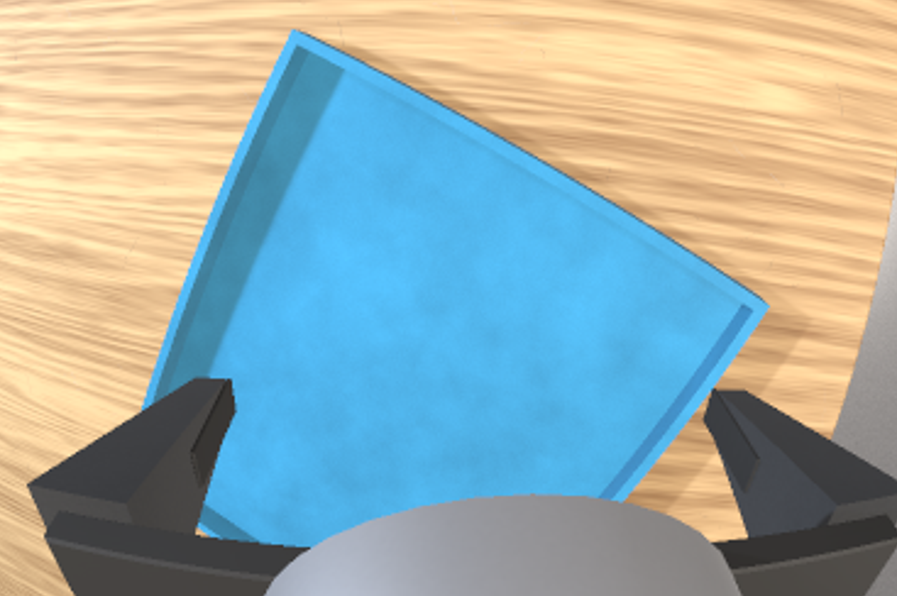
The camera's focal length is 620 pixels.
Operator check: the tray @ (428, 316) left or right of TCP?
Left
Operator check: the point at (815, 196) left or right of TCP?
Right
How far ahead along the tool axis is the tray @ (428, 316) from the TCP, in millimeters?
173mm
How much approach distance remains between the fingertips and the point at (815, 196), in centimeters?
15.0cm
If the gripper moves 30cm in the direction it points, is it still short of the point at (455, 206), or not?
No
